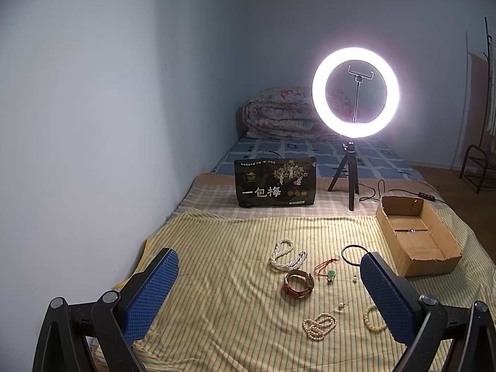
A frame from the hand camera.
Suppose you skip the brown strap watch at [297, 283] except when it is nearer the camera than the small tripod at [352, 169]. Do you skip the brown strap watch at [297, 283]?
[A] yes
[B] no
[B] no
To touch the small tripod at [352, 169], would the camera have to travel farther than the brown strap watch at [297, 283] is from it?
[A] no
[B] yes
[B] yes
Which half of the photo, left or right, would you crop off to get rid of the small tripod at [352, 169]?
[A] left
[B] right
[B] right
